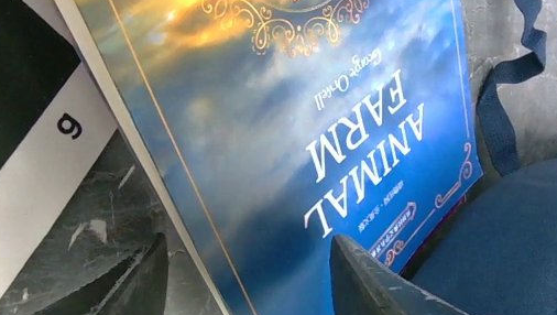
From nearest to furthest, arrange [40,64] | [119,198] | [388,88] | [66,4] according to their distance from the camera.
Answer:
[66,4] → [40,64] → [119,198] → [388,88]

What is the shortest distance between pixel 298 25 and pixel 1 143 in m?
0.084

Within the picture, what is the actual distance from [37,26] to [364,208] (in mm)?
116

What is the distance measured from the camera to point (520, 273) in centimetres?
17.9

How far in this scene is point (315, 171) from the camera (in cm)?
14.8

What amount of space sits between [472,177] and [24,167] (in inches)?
7.42

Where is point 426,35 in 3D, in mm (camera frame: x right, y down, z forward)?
(54, -44, 181)

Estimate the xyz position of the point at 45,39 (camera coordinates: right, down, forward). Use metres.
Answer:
(-0.059, -0.030, 0.119)

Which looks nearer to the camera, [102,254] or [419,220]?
[102,254]

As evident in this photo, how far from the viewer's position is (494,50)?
31.3 cm

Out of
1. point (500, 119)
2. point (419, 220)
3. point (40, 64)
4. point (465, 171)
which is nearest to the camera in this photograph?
point (40, 64)

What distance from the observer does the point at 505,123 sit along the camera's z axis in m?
0.306

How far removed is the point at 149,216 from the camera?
14.8cm

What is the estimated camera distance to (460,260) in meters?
0.197

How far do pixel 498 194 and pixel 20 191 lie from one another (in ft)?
0.664

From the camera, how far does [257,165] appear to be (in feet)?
0.428

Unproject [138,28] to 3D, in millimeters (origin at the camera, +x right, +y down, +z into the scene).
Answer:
(-30, -27, 100)

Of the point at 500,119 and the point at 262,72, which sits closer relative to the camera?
the point at 262,72

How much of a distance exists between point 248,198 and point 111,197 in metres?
0.042

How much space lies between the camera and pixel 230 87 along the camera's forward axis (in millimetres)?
121

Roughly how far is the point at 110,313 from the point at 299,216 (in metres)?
0.072

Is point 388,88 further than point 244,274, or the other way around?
point 388,88

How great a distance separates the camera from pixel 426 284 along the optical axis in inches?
7.53
